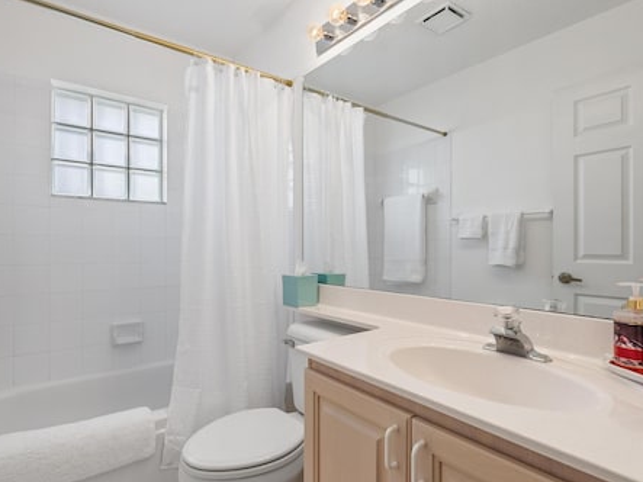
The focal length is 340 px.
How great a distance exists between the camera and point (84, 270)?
6.27ft

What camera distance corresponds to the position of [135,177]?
2182 millimetres

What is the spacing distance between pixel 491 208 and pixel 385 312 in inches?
20.6

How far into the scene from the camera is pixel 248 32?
219 cm

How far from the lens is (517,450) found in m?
0.55

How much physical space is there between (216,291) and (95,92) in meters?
1.51

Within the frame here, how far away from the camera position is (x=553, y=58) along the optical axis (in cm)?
106

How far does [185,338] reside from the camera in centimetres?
147

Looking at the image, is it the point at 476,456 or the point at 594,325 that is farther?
the point at 594,325

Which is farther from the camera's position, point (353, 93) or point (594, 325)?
point (353, 93)

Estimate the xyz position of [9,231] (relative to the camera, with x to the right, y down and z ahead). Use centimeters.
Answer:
(-170, -5, 169)

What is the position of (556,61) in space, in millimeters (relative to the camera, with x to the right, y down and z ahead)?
(630, -484, 1056)

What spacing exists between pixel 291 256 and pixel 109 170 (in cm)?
134

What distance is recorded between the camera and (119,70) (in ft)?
6.83

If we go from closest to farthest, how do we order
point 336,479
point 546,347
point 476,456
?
point 476,456 → point 336,479 → point 546,347

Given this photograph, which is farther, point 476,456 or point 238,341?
point 238,341

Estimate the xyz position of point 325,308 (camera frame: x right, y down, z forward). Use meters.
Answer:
(0.01, 0.31, 1.53)

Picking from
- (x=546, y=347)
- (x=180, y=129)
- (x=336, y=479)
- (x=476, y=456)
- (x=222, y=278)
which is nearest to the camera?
(x=476, y=456)

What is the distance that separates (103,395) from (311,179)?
178 centimetres

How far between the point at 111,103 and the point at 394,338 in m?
2.23

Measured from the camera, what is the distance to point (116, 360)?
1.98m

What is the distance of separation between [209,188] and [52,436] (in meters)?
1.15

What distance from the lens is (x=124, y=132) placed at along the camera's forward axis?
7.05 feet
